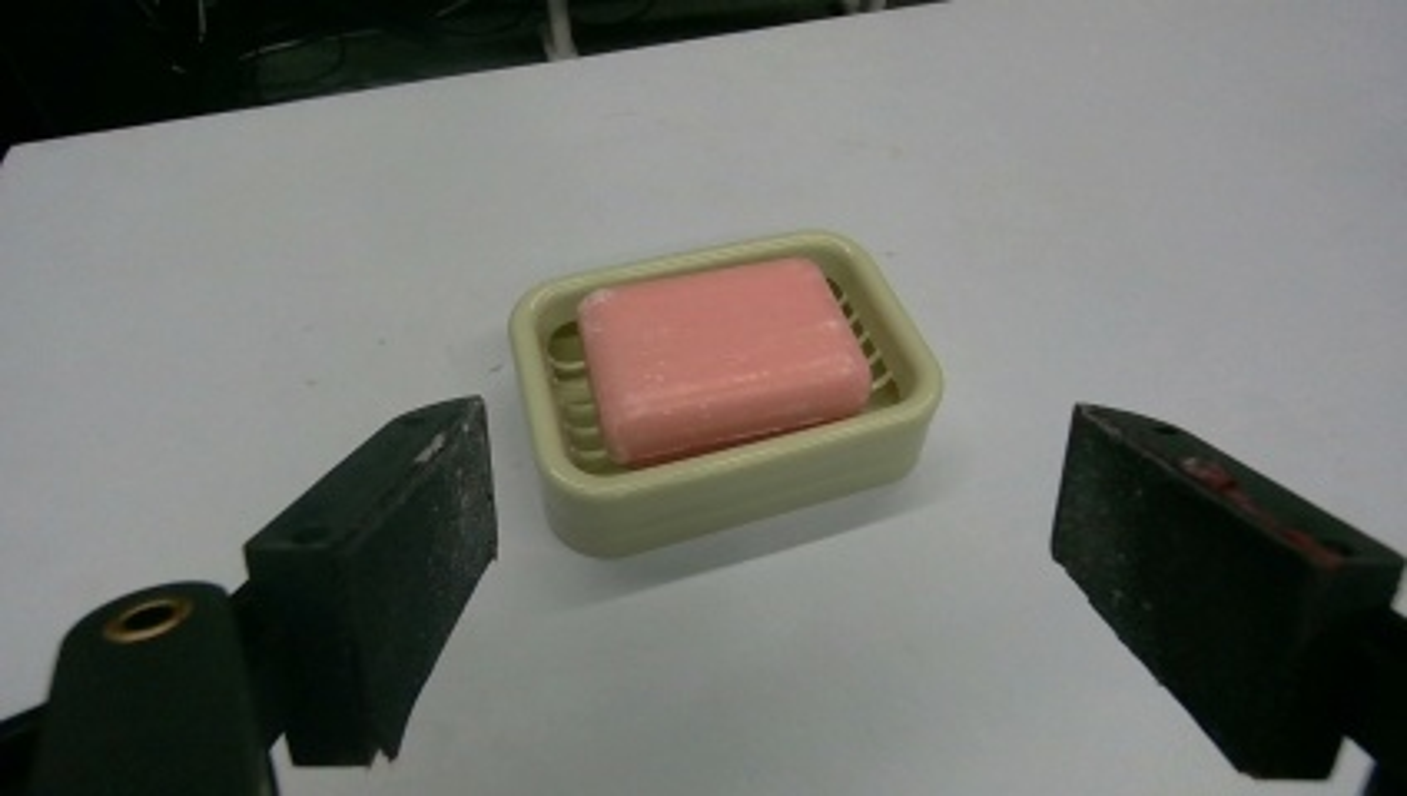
> The pink soap bar at 725,356: how long?
Around 7 cm.
> Width across the soap dish at 622,512, please.
Around 12 cm.
> please estimate depth for the pink soap bar at 725,356
Around 20 cm.
> Find the real distance, not the image one, between the soap dish at 622,512 and the pink soap bar at 725,356.
Around 5 cm.
